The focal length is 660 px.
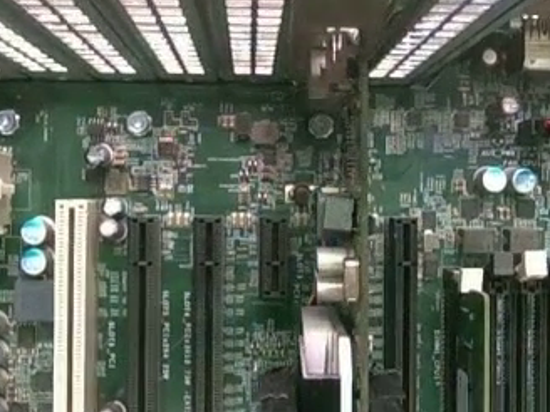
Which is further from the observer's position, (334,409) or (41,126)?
(41,126)

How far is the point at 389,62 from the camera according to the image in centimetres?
18.3

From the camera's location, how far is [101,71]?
0.20 metres

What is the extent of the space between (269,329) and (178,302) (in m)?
0.03

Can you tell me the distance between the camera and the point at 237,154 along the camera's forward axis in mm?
214

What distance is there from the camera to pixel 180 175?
213mm

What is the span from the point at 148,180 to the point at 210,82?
37 mm

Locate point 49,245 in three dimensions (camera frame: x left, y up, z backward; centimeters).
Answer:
(7.1, -1.2, -21.0)

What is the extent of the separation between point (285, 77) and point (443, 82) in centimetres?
5.3

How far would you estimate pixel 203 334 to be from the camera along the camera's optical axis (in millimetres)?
211

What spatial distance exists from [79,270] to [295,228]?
6.8 centimetres

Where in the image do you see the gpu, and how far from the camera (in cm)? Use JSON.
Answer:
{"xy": [337, 344], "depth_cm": 14.3}

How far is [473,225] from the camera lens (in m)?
0.22

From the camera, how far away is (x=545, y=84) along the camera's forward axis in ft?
0.70

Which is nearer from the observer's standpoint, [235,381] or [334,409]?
[334,409]

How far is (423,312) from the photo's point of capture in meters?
0.21

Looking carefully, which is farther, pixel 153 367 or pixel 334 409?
pixel 153 367

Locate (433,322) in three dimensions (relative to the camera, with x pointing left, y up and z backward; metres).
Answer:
(-0.052, -0.038, -0.215)
